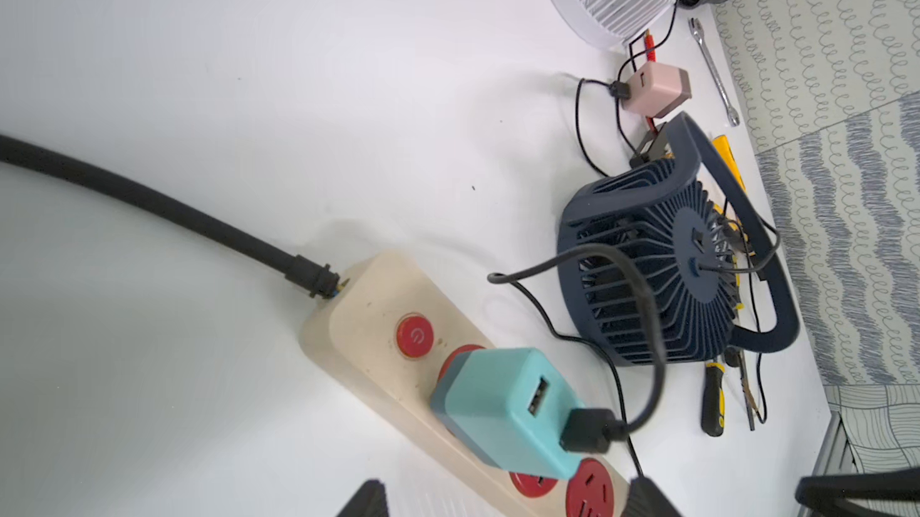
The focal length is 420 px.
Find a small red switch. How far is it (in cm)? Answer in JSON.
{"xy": [413, 333], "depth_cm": 16.6}
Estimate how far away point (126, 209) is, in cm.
13.9
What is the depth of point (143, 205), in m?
0.140
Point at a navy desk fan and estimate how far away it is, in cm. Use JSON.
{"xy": [659, 198], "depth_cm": 21.7}
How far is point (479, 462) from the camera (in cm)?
17.6
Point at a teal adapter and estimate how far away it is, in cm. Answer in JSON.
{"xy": [505, 402], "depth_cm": 13.3}
